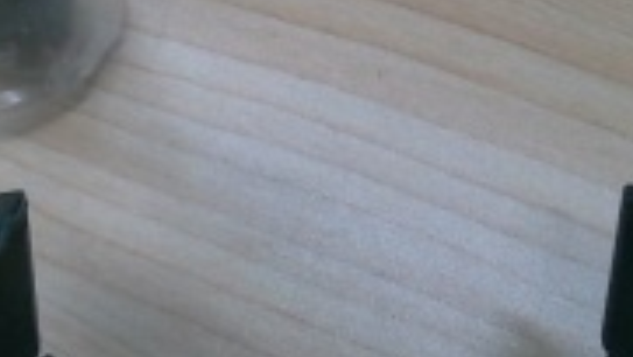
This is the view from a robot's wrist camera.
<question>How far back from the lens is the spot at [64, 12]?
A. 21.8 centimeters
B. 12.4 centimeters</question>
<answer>B. 12.4 centimeters</answer>
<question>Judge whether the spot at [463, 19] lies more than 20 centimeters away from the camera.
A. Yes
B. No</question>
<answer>B. No</answer>
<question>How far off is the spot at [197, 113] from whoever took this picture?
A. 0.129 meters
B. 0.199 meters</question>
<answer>A. 0.129 meters</answer>
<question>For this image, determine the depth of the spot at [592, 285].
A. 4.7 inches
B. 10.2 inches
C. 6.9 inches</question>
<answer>A. 4.7 inches</answer>
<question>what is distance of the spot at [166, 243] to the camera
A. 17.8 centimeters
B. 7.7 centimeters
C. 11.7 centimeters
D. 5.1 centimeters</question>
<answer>C. 11.7 centimeters</answer>
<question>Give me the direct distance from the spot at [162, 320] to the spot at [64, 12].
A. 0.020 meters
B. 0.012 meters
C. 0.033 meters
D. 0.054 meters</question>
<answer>D. 0.054 meters</answer>
